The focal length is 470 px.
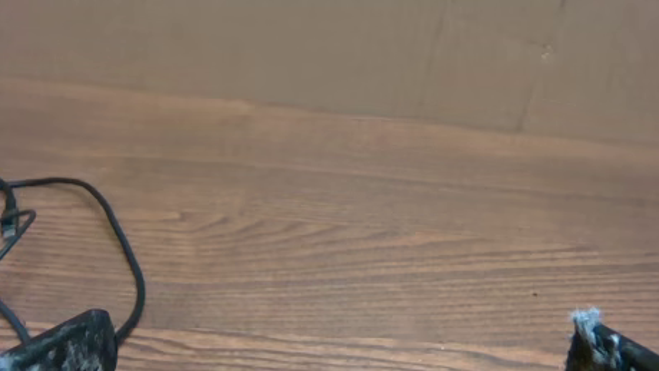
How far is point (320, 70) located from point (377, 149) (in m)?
0.132

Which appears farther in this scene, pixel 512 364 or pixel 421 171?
pixel 421 171

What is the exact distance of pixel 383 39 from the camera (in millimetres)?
568

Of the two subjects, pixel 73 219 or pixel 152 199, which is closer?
pixel 73 219

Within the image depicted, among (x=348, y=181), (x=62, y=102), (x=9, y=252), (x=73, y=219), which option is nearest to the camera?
(x=9, y=252)

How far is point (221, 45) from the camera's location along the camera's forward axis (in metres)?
0.568

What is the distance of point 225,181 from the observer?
17.54 inches

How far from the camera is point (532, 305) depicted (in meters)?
0.351

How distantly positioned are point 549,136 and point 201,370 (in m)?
0.555

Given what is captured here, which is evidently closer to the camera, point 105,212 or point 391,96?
point 105,212

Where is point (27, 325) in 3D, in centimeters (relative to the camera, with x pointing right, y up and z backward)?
(-18.0, -8.4, -28.6)

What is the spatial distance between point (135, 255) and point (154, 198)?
0.248 ft

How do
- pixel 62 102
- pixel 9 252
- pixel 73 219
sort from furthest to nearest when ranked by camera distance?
pixel 62 102
pixel 73 219
pixel 9 252

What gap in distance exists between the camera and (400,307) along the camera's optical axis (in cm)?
33.4

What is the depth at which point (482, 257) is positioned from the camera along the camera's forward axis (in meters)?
0.395

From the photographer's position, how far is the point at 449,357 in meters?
0.302

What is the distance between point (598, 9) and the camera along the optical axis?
1.818ft

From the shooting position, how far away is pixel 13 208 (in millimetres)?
374

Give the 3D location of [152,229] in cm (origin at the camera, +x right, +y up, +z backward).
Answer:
(-14.0, -3.5, -37.5)

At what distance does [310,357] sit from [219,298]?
76 millimetres

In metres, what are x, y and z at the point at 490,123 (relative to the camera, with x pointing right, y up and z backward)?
(0.221, 0.085, -0.627)

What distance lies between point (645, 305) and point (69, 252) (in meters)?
0.446

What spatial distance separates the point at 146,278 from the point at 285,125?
283mm
